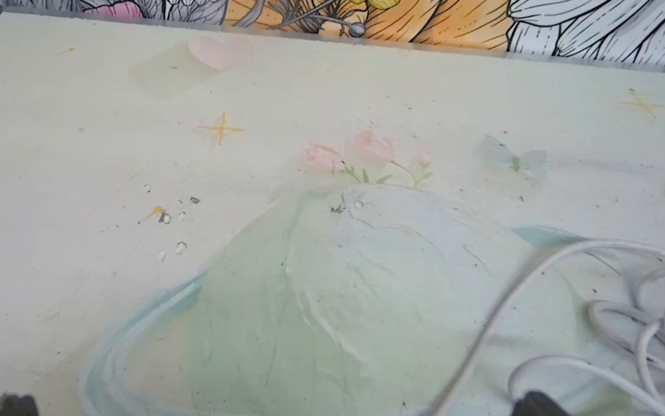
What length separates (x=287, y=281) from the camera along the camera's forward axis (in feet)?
0.823

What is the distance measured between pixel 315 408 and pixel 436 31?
355 millimetres

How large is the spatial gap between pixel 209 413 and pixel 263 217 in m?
0.101

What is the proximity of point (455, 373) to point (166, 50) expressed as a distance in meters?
0.293

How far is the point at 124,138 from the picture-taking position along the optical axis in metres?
0.298

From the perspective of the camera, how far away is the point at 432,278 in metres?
0.267

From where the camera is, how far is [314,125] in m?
0.336

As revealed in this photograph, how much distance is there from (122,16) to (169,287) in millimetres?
307

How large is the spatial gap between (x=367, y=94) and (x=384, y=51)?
6.5 centimetres

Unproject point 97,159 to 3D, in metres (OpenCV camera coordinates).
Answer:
(-0.142, -0.027, 0.283)

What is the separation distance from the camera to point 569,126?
379mm

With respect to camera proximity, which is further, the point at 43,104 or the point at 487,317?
the point at 43,104

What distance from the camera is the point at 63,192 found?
0.263 m

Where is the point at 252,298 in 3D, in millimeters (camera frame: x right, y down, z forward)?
(-39, 39, 241)

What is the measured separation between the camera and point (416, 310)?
0.253 m

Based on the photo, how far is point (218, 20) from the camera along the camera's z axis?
443 mm

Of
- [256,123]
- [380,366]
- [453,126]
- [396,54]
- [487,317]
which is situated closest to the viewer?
[380,366]

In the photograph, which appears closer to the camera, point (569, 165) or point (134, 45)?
point (569, 165)

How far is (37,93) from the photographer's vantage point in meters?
0.313

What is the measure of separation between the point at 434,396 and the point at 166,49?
0.296m

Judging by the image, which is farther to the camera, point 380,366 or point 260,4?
point 260,4

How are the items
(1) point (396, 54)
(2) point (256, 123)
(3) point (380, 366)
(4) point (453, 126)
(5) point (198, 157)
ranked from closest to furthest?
(3) point (380, 366), (5) point (198, 157), (2) point (256, 123), (4) point (453, 126), (1) point (396, 54)

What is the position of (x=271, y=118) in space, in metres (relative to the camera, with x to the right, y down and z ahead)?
(-0.043, -0.059, 0.333)
